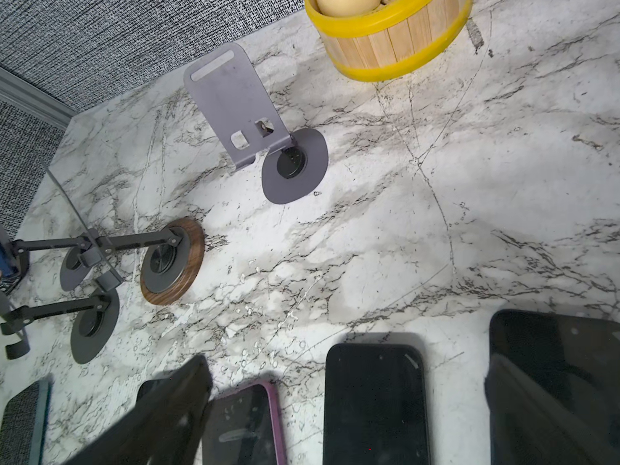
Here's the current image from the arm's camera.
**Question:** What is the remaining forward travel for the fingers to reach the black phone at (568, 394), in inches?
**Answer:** about 1.4 inches

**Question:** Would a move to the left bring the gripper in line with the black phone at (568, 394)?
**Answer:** no

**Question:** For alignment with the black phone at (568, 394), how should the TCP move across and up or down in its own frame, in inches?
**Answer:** right by 4.6 inches / down by 2.5 inches

